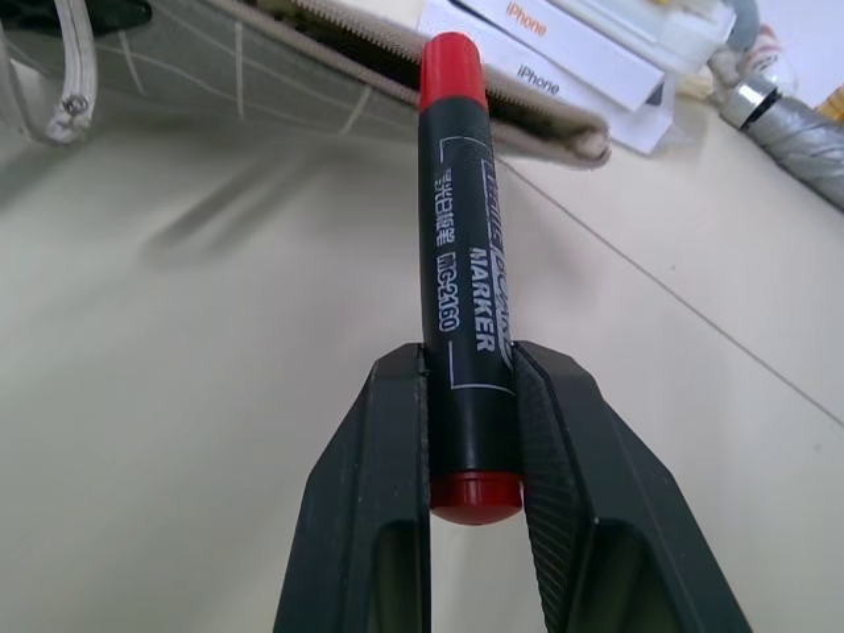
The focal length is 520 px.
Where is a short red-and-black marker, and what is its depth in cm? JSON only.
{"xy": [472, 429], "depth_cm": 8.3}
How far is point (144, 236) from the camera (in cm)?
17.4
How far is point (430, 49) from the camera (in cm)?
13.4
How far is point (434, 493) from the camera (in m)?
0.081
